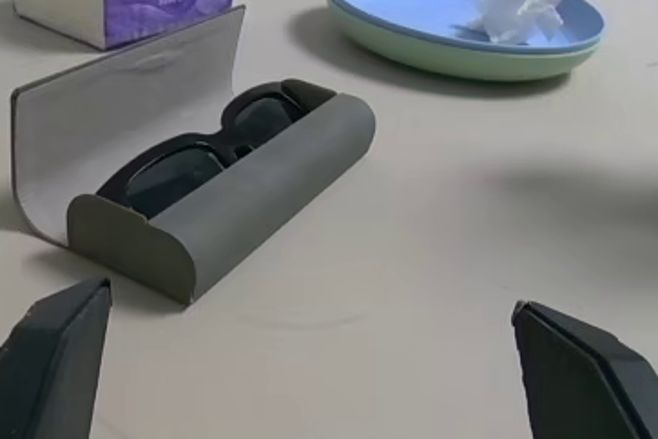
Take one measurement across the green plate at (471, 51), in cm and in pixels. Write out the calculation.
Actual span ≈ 14.9 cm
Edges: (342, 30), (573, 68)
Apparent span = √((573 − 342)² + (68 − 30)²) = 234 px
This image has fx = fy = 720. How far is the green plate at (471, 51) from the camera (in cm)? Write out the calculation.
Depth = focal length × actual span ÷ apparent span = 720 × 14.9 ÷ 234 = 45.8 cm
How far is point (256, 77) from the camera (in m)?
0.432
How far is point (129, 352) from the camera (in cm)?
23.5
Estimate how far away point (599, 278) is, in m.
0.294
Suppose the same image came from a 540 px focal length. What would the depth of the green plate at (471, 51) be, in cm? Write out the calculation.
Depth = focal length × actual span ÷ apparent span = 540 × 14.9 ÷ 234 = 34.4 cm
